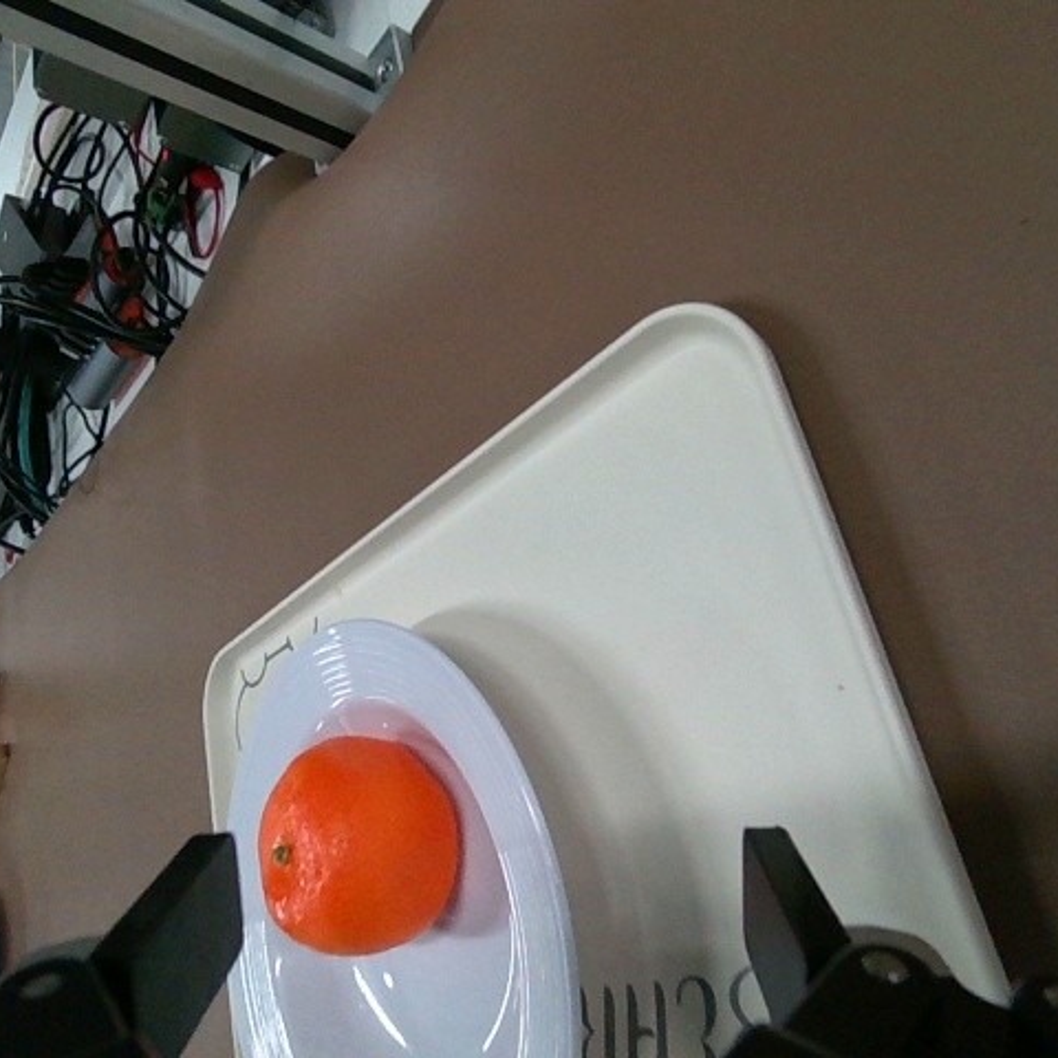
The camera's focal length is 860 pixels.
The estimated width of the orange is 2.7 inches.
